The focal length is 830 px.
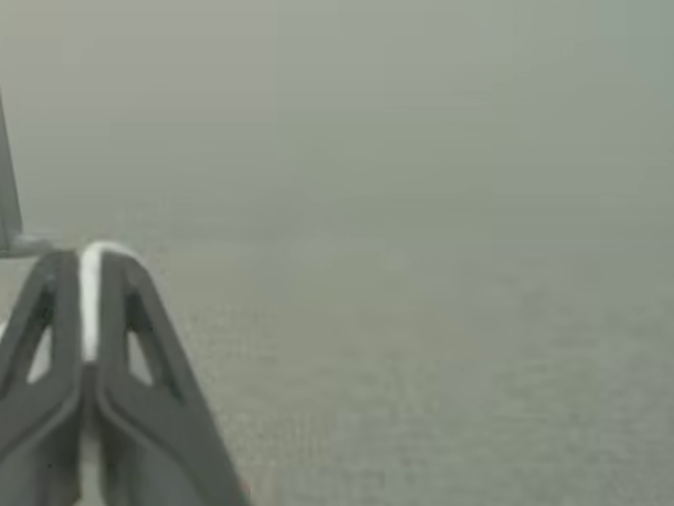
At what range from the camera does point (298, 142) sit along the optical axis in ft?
2.36

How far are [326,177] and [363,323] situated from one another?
37.7cm

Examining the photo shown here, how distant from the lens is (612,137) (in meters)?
0.77

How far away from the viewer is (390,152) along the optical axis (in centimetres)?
73.8

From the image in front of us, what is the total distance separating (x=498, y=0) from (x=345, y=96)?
0.13 metres

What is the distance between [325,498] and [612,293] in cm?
18.5

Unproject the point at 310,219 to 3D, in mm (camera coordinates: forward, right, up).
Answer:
(754, -23, 28)

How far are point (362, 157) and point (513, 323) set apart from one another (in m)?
0.37

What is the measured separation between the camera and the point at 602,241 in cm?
45.8

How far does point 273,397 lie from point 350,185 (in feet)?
1.45

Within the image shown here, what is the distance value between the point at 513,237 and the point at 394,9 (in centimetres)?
29.1

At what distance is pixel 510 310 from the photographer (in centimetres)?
39.2

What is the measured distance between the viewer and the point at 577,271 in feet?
1.40

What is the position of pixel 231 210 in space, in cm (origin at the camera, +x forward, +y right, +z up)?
(73.8, -8.9, 3.5)

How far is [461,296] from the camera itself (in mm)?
400

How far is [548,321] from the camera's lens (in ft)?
1.27

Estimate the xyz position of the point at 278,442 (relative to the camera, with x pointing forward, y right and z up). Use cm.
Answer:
(30.2, -2.0, -6.7)

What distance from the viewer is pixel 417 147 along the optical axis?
2.432ft
